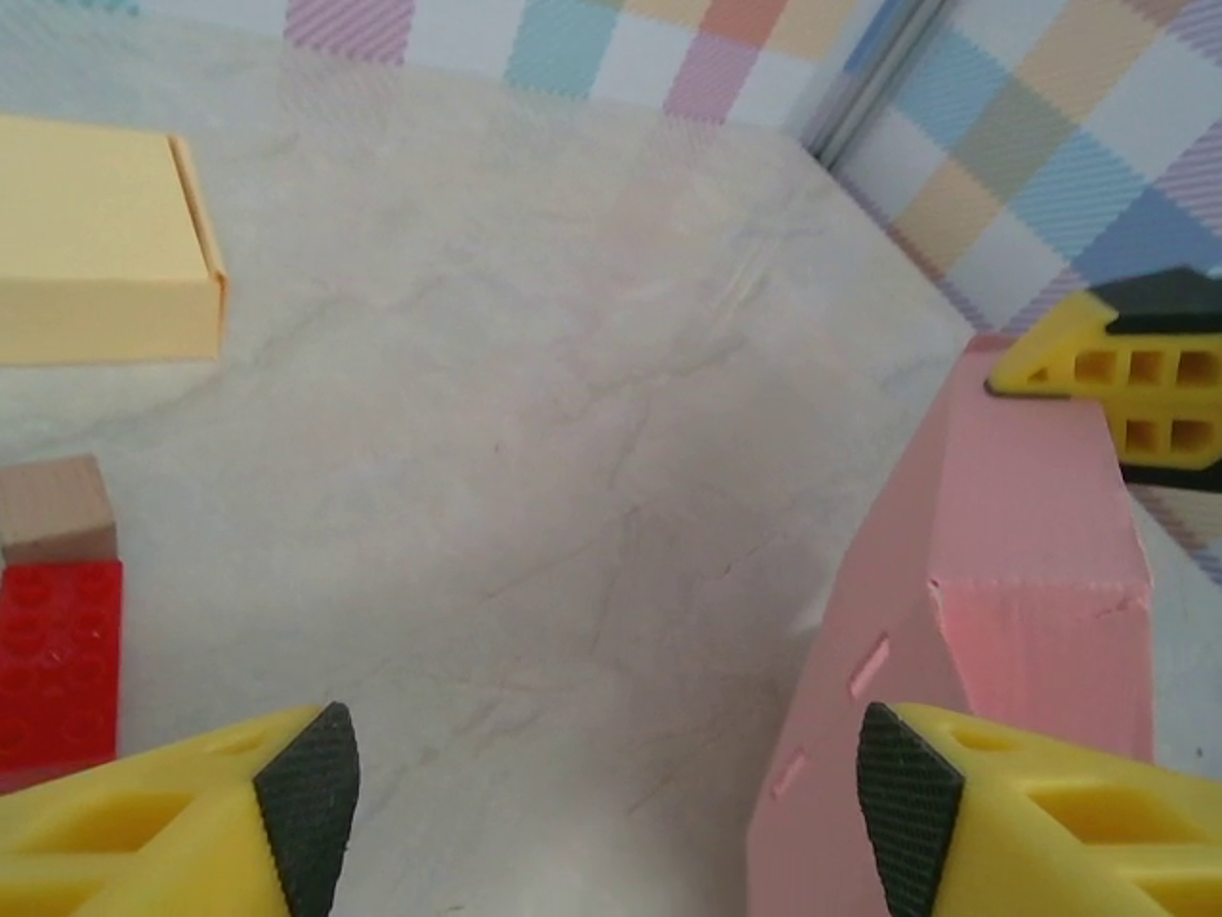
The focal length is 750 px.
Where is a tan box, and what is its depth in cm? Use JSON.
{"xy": [58, 516], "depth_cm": 23.1}
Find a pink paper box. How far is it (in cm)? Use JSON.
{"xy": [990, 597], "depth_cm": 14.7}
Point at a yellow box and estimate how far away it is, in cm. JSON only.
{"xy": [111, 272], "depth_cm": 28.5}
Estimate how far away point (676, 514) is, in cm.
38.6
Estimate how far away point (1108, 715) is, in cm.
14.2
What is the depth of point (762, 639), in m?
0.36
